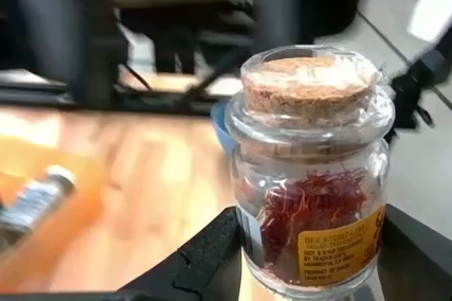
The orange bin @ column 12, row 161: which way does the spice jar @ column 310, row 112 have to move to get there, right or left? left
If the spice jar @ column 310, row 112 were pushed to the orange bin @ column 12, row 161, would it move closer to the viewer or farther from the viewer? farther
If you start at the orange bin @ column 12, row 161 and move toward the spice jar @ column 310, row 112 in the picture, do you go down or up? up
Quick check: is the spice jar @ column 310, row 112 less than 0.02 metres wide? No
